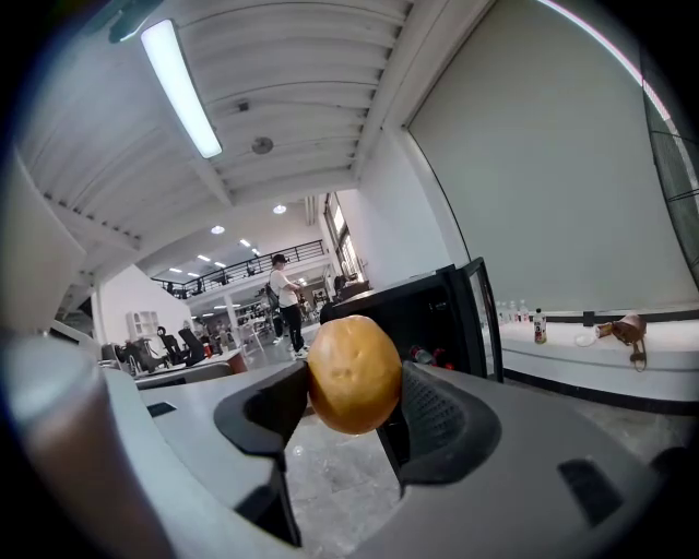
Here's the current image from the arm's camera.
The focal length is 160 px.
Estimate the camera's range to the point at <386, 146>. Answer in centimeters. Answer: 162.6 cm
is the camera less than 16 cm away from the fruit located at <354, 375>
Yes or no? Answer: Yes
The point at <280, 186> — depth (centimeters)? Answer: 218.4 cm
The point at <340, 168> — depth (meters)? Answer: 2.429 m
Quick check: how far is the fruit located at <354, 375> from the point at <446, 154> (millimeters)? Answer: 1893 mm
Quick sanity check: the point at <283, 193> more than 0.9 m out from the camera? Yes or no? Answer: Yes
